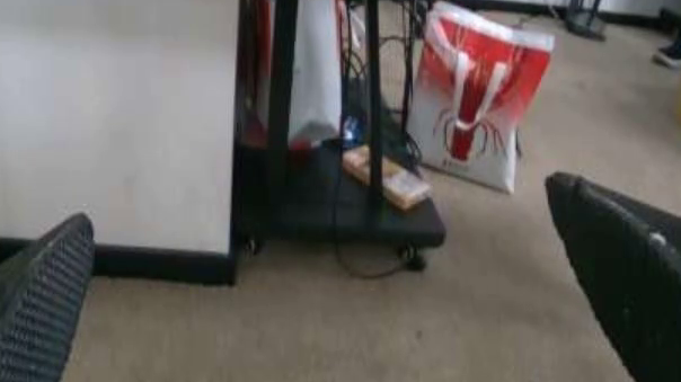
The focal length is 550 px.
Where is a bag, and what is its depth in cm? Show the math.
Location: (483, 67)
Edges: (416, 80), (524, 111)
Size in pixels = sqrt((524 - 416)**2 + (111 - 80)**2) = 112 px
Actual size ~ 25.7 cm
Distance = focal length * actual size / size in pixels = 550 * 25.7 / 112 = 126.2 cm
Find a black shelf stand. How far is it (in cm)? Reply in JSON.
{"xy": [291, 194], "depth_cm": 109.9}
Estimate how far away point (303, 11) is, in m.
1.062
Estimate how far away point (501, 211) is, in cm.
129.3
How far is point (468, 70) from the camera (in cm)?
130.4
